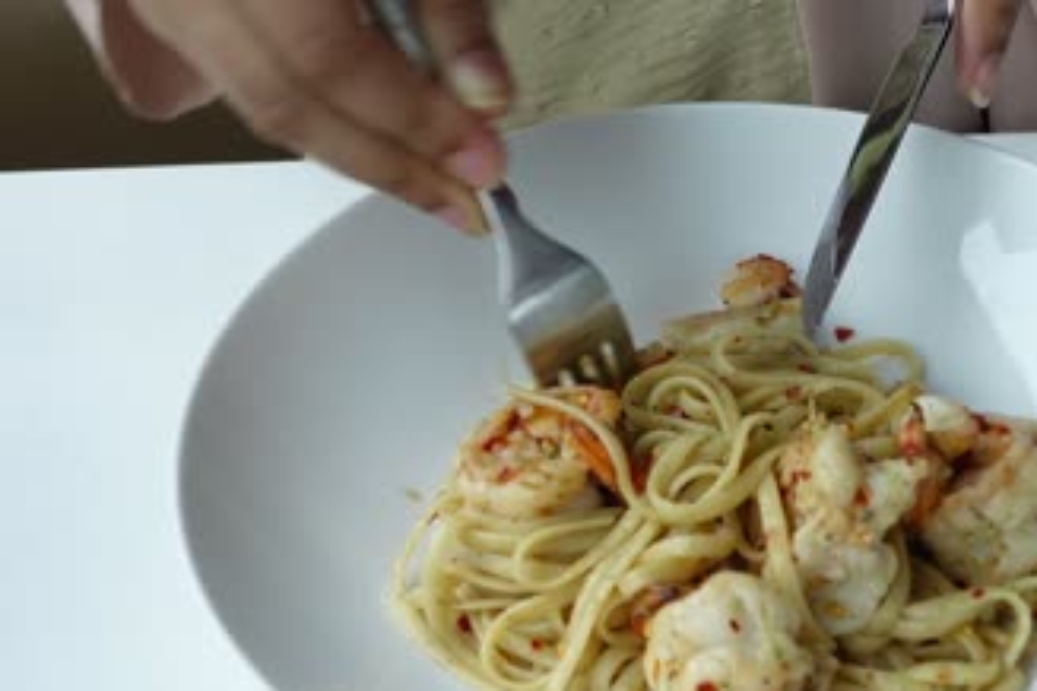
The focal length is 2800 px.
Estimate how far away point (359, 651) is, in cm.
66.7
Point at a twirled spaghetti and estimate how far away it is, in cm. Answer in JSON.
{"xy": [743, 543], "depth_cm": 69.9}
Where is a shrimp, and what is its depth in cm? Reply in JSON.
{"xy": [724, 673], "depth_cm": 62.7}
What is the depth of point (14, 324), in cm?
79.7
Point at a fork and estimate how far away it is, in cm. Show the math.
Pixel: (559, 305)
Edges: (493, 191), (616, 388)
Apparent size = sqrt((616 - 493)^2 + (388 - 191)^2) = 232 px
Real size ≈ 5.9 cm
Distance = focal length * real size / apparent size = 2800 * 5.9 / 232 = 71.2 cm
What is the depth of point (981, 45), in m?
0.73
